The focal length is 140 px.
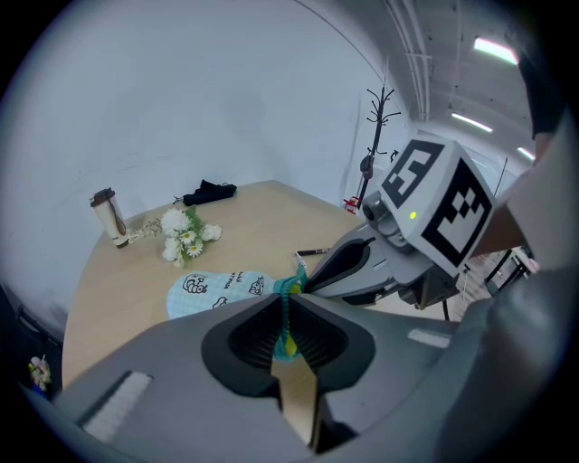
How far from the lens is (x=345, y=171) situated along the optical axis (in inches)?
56.77

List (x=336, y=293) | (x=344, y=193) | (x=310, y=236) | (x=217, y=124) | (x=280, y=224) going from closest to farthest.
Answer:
(x=336, y=293), (x=310, y=236), (x=280, y=224), (x=217, y=124), (x=344, y=193)

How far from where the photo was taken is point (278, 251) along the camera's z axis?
0.336 meters

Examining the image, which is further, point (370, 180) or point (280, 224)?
point (370, 180)

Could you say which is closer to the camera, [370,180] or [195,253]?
[195,253]

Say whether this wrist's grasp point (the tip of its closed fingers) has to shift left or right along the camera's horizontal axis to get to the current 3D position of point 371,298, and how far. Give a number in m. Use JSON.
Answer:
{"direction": "right", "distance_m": 0.068}

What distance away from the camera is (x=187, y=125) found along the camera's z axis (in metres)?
0.441

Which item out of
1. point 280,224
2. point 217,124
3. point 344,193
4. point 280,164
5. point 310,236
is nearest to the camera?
point 310,236

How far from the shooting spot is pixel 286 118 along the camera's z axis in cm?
73.0

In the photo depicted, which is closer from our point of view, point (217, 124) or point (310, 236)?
point (310, 236)

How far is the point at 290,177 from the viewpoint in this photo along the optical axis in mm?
984

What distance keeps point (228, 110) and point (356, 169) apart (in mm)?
1656

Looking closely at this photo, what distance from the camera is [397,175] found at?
89mm

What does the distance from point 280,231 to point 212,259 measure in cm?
20.5

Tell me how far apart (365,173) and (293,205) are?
3.957 ft

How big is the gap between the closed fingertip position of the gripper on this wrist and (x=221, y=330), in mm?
70

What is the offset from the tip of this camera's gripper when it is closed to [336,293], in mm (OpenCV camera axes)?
(38, 5, 4)

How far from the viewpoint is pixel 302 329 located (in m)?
0.084

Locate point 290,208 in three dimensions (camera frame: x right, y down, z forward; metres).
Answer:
(0.017, -0.084, 0.538)

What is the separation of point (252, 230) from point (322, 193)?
3.630 feet

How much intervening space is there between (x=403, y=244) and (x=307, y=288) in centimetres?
11.6

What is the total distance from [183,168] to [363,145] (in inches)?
76.52

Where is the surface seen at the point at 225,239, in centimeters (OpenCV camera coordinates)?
(-17.0, 2.7, 36.3)

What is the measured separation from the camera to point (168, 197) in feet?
1.741

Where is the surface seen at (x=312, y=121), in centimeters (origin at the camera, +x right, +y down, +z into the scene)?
(19.7, -81.4, 86.1)

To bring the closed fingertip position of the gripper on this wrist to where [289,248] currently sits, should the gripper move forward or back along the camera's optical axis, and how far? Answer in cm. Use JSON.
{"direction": "forward", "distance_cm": 24.0}

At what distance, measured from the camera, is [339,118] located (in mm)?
1010
